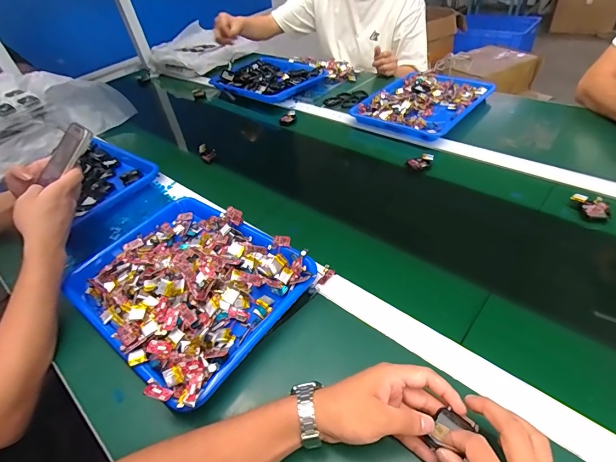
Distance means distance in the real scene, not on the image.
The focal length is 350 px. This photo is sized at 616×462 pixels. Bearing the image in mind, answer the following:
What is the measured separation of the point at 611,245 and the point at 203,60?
1346 millimetres

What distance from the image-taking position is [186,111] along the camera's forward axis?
1.415 m

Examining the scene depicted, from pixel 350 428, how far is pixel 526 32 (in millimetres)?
2691

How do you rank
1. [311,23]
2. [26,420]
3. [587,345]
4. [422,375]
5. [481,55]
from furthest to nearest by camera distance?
[481,55]
[311,23]
[26,420]
[587,345]
[422,375]

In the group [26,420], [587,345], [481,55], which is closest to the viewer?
[587,345]

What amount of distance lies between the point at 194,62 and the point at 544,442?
1.269 metres

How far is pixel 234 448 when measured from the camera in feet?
1.033

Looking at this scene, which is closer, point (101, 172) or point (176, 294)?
point (176, 294)

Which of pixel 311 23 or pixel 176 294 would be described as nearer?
pixel 176 294

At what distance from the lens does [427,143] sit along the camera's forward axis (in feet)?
2.402

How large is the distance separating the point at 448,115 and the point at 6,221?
3.113ft

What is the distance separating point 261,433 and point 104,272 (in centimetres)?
35.6

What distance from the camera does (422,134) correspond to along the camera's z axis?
73.4 centimetres

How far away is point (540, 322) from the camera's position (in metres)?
0.418

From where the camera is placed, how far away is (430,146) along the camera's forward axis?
0.726m

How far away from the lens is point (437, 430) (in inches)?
12.95

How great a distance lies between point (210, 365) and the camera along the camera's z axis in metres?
0.396

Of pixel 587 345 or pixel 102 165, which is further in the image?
pixel 102 165

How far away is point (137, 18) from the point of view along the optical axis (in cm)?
125.4

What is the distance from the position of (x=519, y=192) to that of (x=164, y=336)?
609mm

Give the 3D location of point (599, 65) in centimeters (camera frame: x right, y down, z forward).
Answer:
(64.9, -36.8, 75.2)

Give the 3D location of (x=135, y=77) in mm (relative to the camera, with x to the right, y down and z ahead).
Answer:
(-611, -545, 1241)

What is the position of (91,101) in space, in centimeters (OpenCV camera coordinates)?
(-60.5, -36.4, 98.6)
